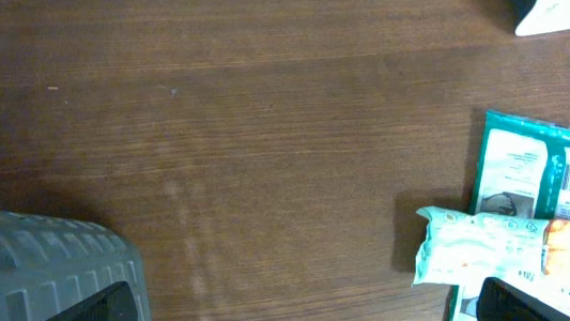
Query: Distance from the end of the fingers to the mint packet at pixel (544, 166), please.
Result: My estimate: 0.359 m.
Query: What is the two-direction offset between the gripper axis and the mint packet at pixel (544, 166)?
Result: Go 0.243 m right and 0.074 m down.
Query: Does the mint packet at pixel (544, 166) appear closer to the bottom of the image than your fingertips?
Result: No.
